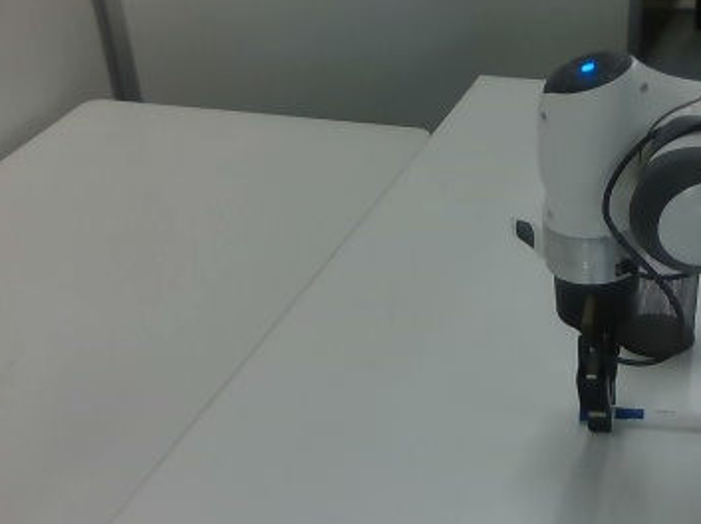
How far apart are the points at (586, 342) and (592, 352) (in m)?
0.011
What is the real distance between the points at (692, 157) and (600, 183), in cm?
10.4
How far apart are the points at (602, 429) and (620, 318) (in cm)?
12.8
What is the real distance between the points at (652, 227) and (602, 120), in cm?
10.1
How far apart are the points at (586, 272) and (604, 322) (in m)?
0.058
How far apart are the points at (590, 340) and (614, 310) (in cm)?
3.6
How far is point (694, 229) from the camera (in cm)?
87.9
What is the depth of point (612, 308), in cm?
105.1
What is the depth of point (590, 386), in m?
1.071
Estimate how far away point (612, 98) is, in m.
0.928
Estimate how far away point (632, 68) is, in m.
0.935
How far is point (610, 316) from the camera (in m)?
1.057
